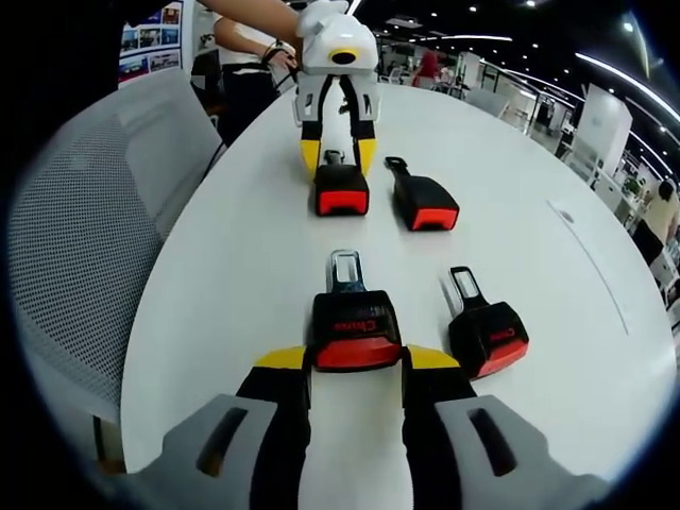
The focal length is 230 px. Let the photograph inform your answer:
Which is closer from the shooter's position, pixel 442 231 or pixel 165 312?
pixel 165 312

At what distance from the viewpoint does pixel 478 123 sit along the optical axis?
0.696 m

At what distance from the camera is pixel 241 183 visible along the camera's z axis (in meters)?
0.270

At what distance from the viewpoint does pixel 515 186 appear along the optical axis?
0.338 meters

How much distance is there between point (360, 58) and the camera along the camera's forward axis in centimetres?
16.3

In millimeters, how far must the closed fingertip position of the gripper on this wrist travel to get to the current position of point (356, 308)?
29

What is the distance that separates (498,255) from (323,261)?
185mm

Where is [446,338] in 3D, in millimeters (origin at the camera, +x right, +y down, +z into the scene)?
(72, 63, 144)

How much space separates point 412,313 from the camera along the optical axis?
158 mm

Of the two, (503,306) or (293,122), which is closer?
(503,306)

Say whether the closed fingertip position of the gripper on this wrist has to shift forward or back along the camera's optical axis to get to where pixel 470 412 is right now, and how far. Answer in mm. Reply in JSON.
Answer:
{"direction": "back", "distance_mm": 75}

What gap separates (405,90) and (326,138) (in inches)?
42.88

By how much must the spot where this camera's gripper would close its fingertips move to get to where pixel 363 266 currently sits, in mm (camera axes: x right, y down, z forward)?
(9, -50, 61)

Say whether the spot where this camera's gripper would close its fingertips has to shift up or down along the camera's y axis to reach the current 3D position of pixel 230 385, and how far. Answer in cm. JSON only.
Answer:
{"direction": "down", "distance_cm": 2.5}

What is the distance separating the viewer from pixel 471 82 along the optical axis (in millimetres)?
3610

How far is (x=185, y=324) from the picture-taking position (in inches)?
5.33

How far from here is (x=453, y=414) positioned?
5.1 centimetres

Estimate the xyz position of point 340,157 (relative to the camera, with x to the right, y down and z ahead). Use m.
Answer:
(-0.011, -0.136, 0.305)

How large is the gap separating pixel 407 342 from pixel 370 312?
4.2 centimetres

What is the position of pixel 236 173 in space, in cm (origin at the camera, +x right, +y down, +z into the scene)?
(-16.5, -11.6, 28.9)

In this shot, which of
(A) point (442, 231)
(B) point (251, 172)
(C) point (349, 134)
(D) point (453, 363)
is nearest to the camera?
(D) point (453, 363)

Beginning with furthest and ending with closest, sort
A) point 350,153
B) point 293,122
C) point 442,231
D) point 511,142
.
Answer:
point 511,142 → point 293,122 → point 350,153 → point 442,231

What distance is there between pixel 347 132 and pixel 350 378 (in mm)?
446

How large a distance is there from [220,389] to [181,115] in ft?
1.262

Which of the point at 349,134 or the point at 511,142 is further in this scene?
the point at 511,142

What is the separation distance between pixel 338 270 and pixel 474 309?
0.103m

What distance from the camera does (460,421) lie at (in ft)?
0.154
